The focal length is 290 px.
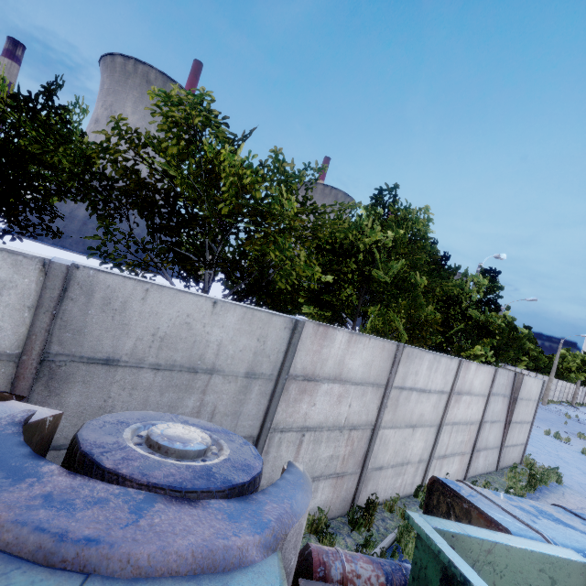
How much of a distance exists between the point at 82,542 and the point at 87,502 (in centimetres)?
19

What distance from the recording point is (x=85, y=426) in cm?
192

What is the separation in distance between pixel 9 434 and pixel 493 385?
11432mm

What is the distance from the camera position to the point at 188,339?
352 centimetres

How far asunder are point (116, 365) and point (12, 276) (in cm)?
124

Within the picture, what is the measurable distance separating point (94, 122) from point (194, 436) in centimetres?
8656

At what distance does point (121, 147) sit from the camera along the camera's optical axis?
6481 centimetres

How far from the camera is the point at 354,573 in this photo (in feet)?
5.89

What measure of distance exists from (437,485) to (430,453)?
6644mm

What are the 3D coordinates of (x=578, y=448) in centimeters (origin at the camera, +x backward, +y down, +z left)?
(-1911, 1012, -1860)

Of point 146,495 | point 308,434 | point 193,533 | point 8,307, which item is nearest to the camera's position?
point 193,533

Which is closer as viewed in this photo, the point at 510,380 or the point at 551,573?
the point at 551,573

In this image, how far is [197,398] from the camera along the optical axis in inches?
147

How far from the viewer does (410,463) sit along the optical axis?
23.7 feet

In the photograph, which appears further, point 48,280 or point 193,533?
point 48,280

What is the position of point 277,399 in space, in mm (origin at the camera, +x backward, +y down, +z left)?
(-4402, 1603, 227)

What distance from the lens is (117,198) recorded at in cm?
700

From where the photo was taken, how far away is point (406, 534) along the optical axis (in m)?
5.71

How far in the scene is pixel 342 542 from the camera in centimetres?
536

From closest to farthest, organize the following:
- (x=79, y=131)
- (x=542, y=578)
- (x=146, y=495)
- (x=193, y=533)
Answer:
(x=193, y=533)
(x=146, y=495)
(x=542, y=578)
(x=79, y=131)

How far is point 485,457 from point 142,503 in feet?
41.7

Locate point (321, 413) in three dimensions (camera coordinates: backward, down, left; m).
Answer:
(-5.21, 2.14, -0.51)
